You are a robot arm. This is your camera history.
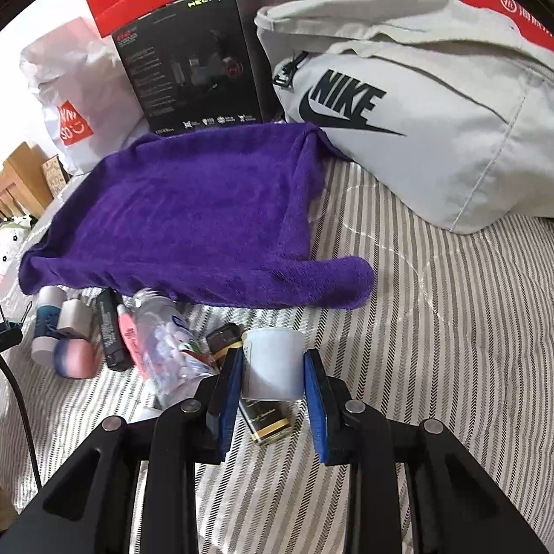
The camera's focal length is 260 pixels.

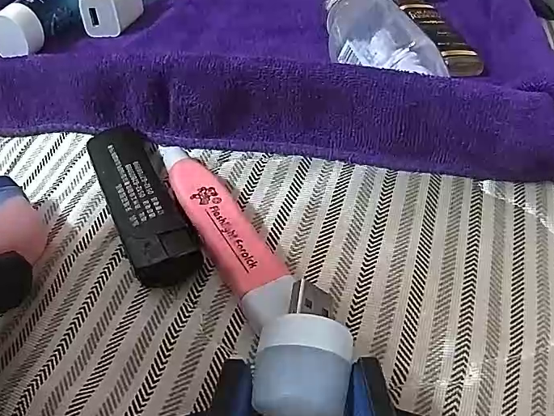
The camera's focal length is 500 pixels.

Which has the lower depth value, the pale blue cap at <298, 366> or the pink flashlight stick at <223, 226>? The pale blue cap.
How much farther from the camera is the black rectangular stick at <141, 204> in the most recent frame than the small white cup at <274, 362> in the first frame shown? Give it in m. 0.06 m.
